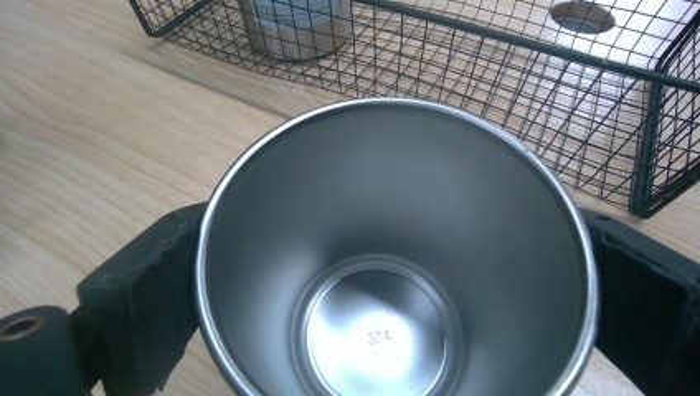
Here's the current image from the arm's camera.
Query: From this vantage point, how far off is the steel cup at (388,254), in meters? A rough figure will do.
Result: Around 0.12m.
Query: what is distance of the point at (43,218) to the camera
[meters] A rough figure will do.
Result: Around 0.21m.
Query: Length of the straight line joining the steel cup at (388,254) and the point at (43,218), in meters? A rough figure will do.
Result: Around 0.21m.
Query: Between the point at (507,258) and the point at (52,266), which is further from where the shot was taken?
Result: The point at (52,266).
